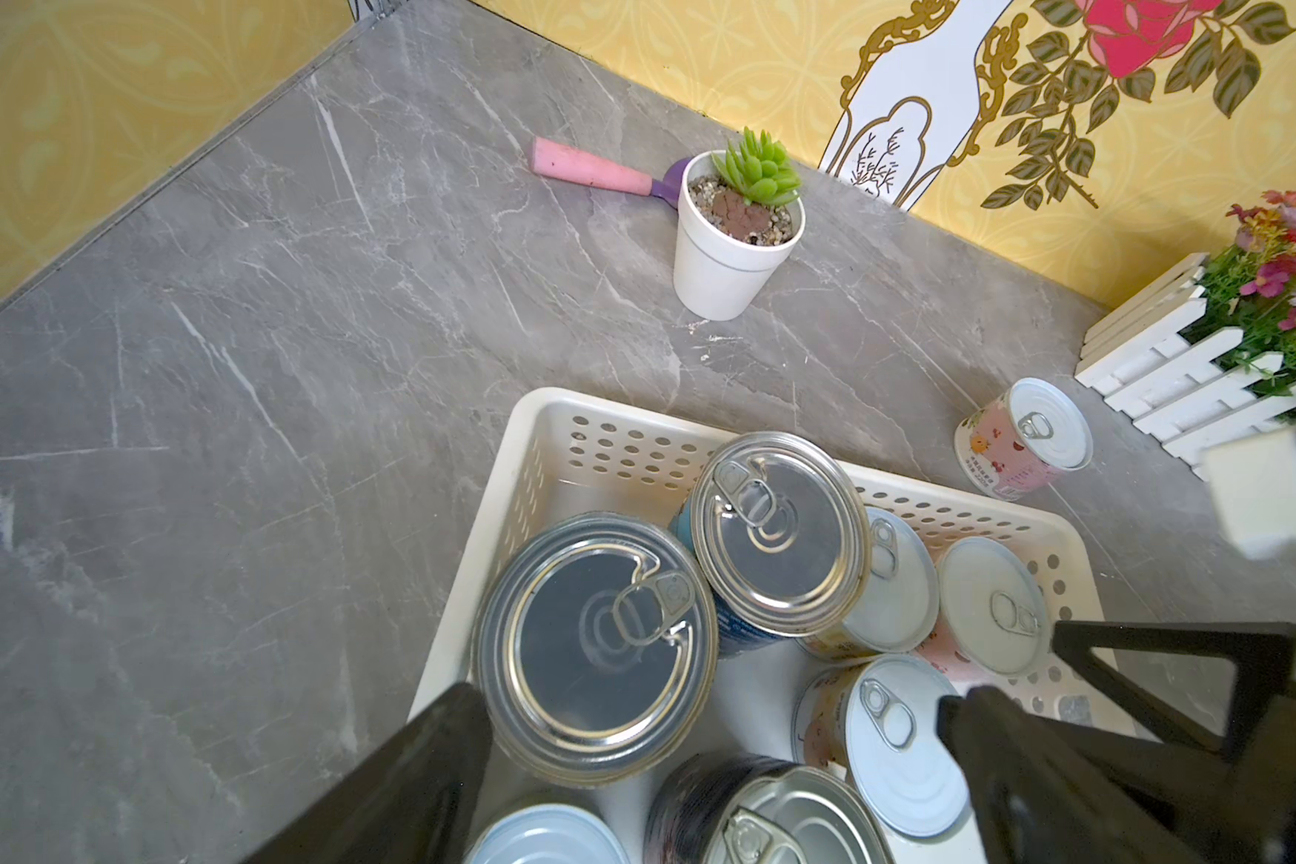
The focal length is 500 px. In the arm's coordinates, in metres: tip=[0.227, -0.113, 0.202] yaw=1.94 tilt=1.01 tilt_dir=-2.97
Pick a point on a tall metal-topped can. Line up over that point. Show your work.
Tall metal-topped can: at (593, 647)
Spot straight below the gripper: (637, 720)
Error right in the picture ≈ -0.017 m
Error up in the picture ≈ 0.022 m
Picture right, in the arm's axes = (cos(yaw), sin(yaw)) = (cos(1.94), sin(1.94)) = (-0.361, 0.933)
Picture up, in the arm's axes = (-sin(yaw), cos(yaw)) = (-0.933, -0.361)
Move = error right × picture right + error up × picture up = -0.017 × (-0.361, 0.933) + 0.022 × (-0.933, -0.361) = (-0.014, -0.024) m
Goal = tip + move = (0.227, -0.113) + (-0.014, -0.024) = (0.213, -0.137) m
Length of the move = √((-0.014)² + (-0.024)²) = 0.028 m
Lined up to begin with (within 0.02 m)? 0.028 ≥ 0.02, so no
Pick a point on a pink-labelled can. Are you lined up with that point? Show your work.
Pink-labelled can: at (1023, 439)
Spot straight below the gripper: (637, 720)
Error right in the picture ≈ 0.282 m
Error up in the picture ≈ 0.172 m
Picture right, in the arm's axes = (cos(yaw), sin(yaw)) = (cos(1.94), sin(1.94)) = (-0.361, 0.933)
Picture up, in the arm's axes = (-sin(yaw), cos(yaw)) = (-0.933, -0.361)
Move = error right × picture right + error up × picture up = 0.282 × (-0.361, 0.933) + 0.172 × (-0.933, -0.361) = (-0.262, 0.201) m
Goal = tip + move = (0.227, -0.113) + (-0.262, 0.201) = (-0.035, 0.088) m
Length of the move = √((-0.262)² + 0.201²) = 0.330 m
Lined up (within 0.02 m)? 0.330 ≥ 0.02, so no
